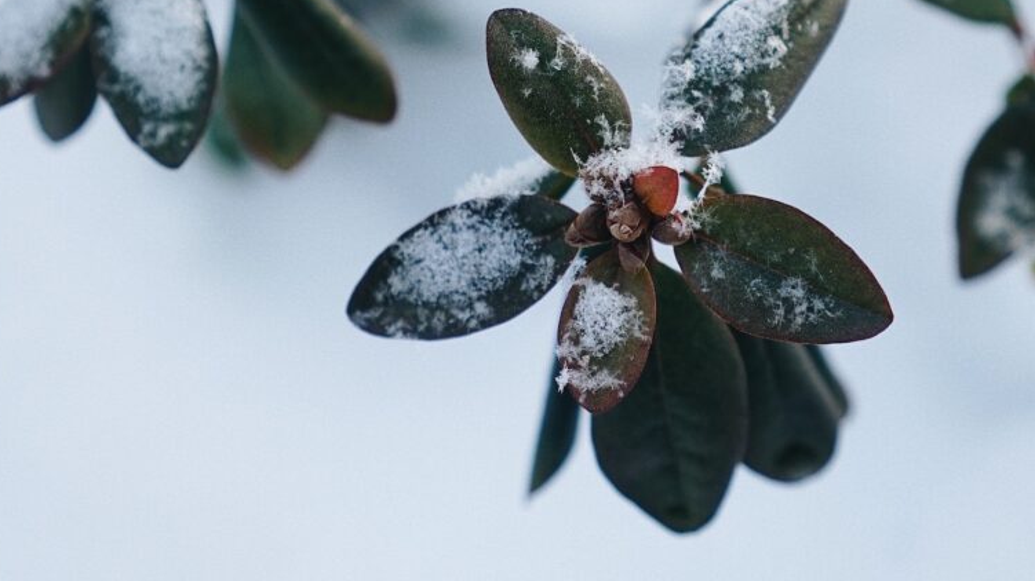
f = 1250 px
how far away is the green leaf at pixel (678, 415) from the camera in this shot
(A) 37.9 cm
(B) 21.0 cm
-> (B) 21.0 cm
how far away is the spot at (725, 35) from the camera in this shot
(A) 19.7 cm
(B) 40.5 cm
(C) 9.6 cm
-> (A) 19.7 cm
how far away is the spot at (733, 46) from the camera in this shot
(A) 4.8 cm
(B) 39.5 cm
(C) 9.7 cm
(D) 19.6 cm
-> (D) 19.6 cm
how far away is the spot at (416, 258) from the camera in this shot
(A) 9.3 cm
(B) 18.9 cm
-> (B) 18.9 cm
how far away is the spot at (714, 371) from the camera in this shot
(A) 21.0 cm
(B) 9.5 cm
-> (A) 21.0 cm
Quick check: how far is the spot at (714, 371) from the green leaf at pixel (678, 415)?
-> 1.0 cm
